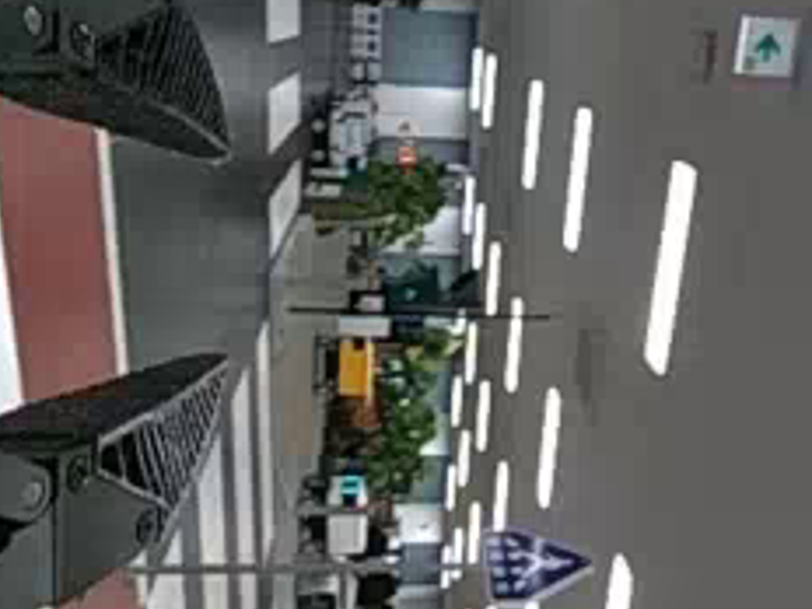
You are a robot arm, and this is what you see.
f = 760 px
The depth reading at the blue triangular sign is 11 feet.
